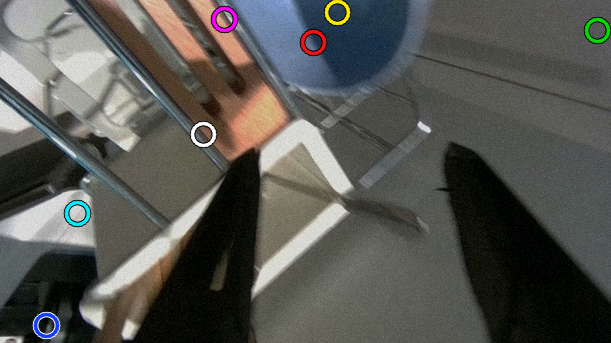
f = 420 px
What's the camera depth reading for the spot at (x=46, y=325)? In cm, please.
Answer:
61.2 centimeters
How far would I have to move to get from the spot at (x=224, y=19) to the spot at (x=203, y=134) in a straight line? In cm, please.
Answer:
5.5 centimeters
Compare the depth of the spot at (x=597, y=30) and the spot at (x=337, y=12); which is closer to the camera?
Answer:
the spot at (x=337, y=12)
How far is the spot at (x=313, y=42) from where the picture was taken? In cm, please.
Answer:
21.9 centimeters
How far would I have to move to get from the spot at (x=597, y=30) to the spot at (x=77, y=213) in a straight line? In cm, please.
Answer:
54.9 centimeters
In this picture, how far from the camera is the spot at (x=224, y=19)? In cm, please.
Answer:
18.8 centimeters
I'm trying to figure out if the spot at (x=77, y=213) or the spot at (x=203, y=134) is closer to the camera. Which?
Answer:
the spot at (x=203, y=134)
